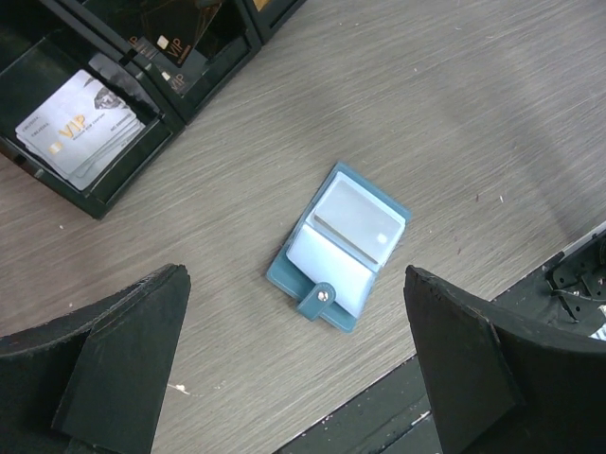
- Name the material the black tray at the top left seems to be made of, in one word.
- Plastic
- Measure the straight-line distance from the pale credit card near (359, 220) to the card holder near (341, 248).
- roughly 1.4 inches
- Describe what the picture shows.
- An open gripper is above a grey wood-grain surface holding a small blue-grey object with white panels, near a black tray of cards marked VIP.
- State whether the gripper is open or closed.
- The gripper is open.
